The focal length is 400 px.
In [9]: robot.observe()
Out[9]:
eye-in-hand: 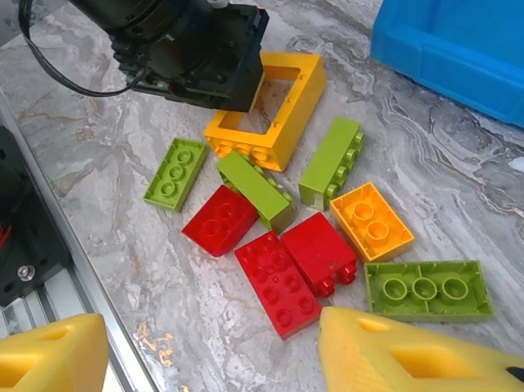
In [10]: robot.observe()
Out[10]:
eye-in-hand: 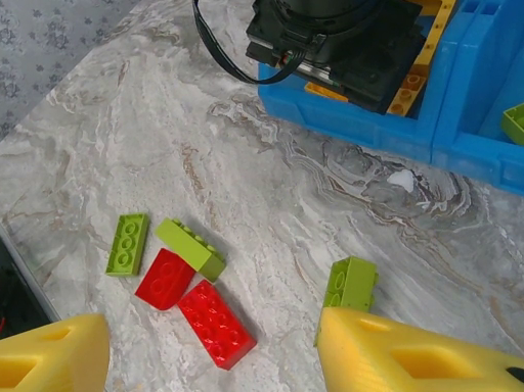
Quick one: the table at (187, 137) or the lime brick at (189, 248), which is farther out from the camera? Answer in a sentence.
Of the pair the lime brick at (189, 248) and the table at (187, 137), the one farther out is the table.
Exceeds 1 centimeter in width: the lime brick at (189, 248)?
yes
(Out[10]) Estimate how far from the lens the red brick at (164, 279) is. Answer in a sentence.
In camera coordinates, the red brick at (164, 279) has a depth of 34.5 centimeters.
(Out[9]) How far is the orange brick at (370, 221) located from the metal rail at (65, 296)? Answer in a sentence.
The estimated distance from the metal rail at (65, 296) to the orange brick at (370, 221) is 23.7 centimeters.
